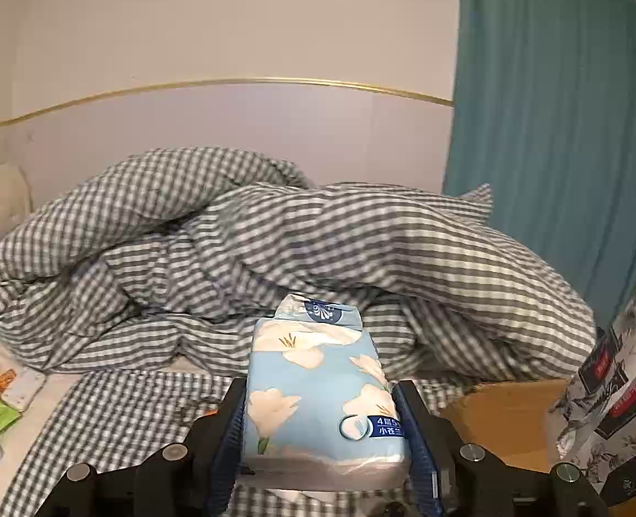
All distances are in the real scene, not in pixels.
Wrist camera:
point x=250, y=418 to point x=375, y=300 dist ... 50.2 cm
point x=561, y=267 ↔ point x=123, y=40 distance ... 256.1 cm
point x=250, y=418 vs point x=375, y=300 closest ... point x=250, y=418
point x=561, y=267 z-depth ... 168.7 cm
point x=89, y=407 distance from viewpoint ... 44.9 cm
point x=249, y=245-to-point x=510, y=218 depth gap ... 100.4 cm
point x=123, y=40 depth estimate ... 105.8 cm
